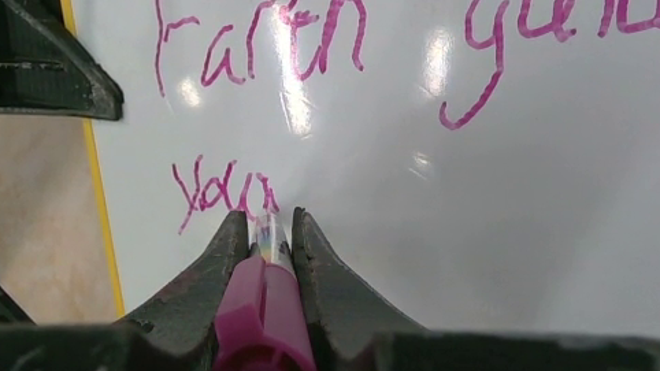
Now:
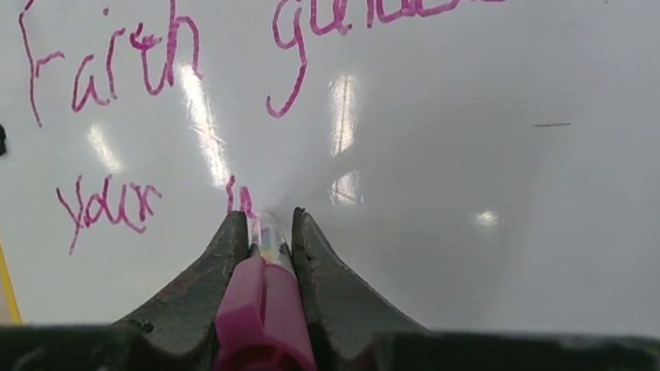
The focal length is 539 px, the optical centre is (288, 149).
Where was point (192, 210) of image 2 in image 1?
[325, 215]
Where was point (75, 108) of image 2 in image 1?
[205, 82]
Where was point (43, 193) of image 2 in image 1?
[157, 167]
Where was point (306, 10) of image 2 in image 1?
[515, 4]
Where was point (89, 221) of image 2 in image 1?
[205, 204]
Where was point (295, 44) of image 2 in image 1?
[491, 45]
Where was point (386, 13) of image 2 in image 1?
[630, 20]
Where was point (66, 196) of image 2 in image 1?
[182, 174]
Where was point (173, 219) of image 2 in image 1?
hidden
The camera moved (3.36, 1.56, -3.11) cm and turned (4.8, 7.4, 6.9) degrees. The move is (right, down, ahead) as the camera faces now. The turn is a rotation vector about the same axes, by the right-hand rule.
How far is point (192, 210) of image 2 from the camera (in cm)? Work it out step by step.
In image 1: (325, 215)
Lens distortion: small
Corrected for the turn = (325, 215) rotated by (-4.8, -7.4, -6.9) degrees = (266, 260)
Parallax in x = 266 − 192 = 74 px
Pixels from centre = 266 − 288 = -22 px
Depth = (focal length × move right − pixels from centre × move ahead) / parallax = (539 × 3.36 − (-22) × (-3.11)) / 74 = (1811.04 − 68.42) / 74 = 1742.62 / 74 = 23.5 cm
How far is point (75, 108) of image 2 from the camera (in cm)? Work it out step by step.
In image 1: (205, 82)
Lens distortion: small
Corrected for the turn = (205, 82) rotated by (-4.8, -7.4, -6.9) degrees = (128, 141)
Parallax in x = 128 − 75 = 53 px
Pixels from centre = 128 − 288 = -160 px
Depth = (focal length × move right − pixels from centre × move ahead) / parallax = (539 × 3.36 − (-160) × (-3.11)) / 53 = (1811.04 − 497.6) / 53 = 1313.44 / 53 = 24.8 cm
